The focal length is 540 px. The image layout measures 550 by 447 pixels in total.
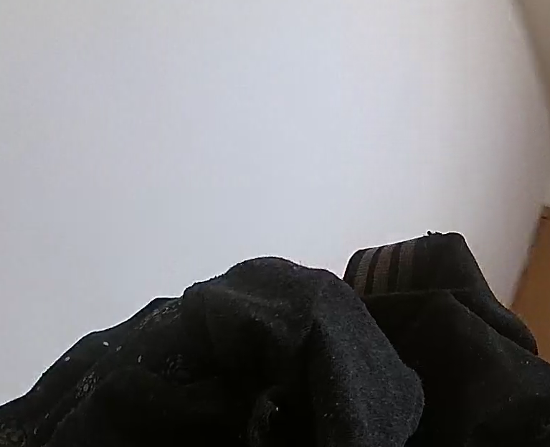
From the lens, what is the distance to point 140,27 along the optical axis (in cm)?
70.5

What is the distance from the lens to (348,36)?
3.448 feet

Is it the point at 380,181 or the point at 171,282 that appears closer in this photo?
the point at 171,282

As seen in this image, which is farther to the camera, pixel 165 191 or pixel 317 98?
pixel 317 98

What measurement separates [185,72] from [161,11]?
0.341ft

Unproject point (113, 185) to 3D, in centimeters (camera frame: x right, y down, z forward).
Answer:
(-22.7, -5.8, 73.0)

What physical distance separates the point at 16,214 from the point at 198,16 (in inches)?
15.51

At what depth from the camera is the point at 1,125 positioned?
58.8 centimetres

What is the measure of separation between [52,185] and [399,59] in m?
0.862

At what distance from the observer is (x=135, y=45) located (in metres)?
0.707

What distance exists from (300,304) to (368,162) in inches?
43.38

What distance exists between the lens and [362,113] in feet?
3.713

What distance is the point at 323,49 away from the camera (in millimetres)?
999

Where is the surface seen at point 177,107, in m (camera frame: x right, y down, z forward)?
(-0.147, -0.177, 0.785)

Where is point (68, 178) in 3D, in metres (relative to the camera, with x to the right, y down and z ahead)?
(-0.275, -0.067, 0.675)

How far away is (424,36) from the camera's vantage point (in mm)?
1269

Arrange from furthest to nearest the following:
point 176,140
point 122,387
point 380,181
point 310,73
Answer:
point 380,181 > point 310,73 > point 176,140 > point 122,387

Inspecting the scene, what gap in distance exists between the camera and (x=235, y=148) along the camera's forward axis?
2.922ft

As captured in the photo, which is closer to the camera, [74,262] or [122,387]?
[122,387]

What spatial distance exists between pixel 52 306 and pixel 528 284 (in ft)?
7.312

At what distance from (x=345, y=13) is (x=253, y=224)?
0.473m

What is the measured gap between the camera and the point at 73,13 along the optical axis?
2.043ft

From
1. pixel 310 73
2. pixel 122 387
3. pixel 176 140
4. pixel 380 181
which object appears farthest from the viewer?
pixel 380 181
